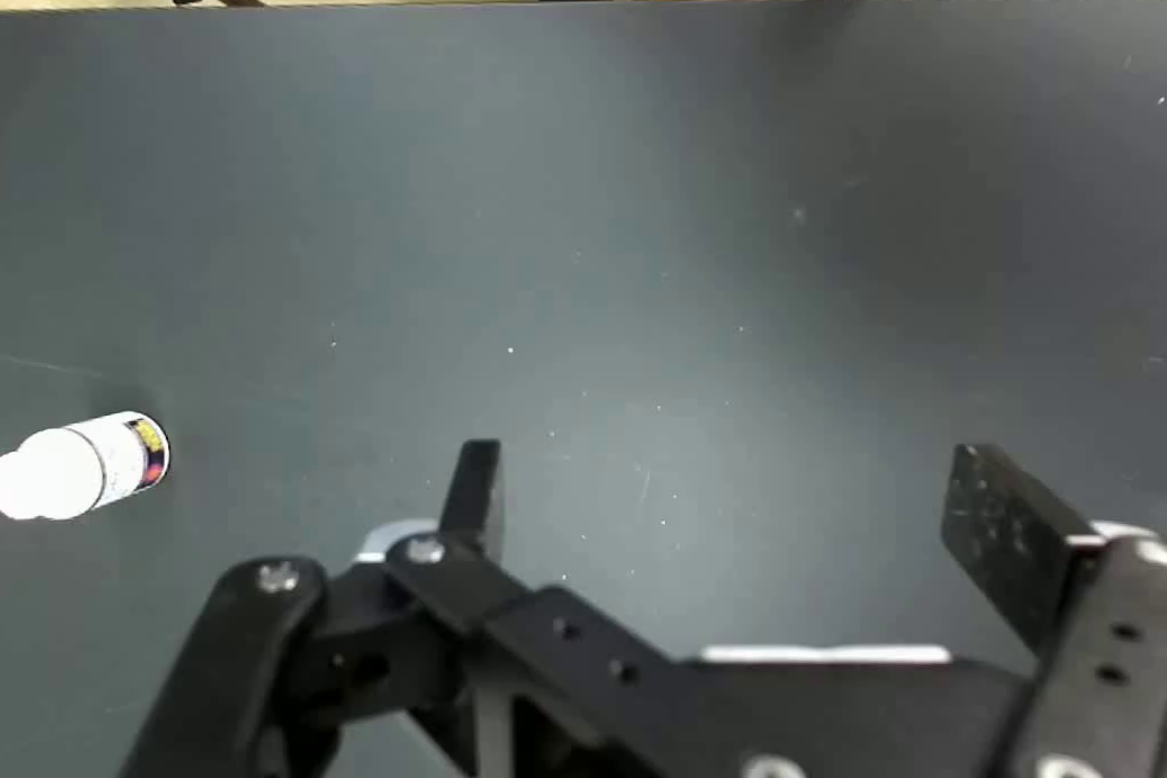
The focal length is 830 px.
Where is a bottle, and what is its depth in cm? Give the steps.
Position in the image: (87, 463)
Opposite edges: (67, 425), (89, 510)
Apparent span = √((89 - 67)² + (510 - 425)²) = 88 px
Actual span ≈ 5.6 cm
Distance from the camera = focal length · actual span / apparent span = 830 · 5.6 / 88 = 52.8 cm
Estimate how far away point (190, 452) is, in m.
0.58
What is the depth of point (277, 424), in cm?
56.6
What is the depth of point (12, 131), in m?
0.57
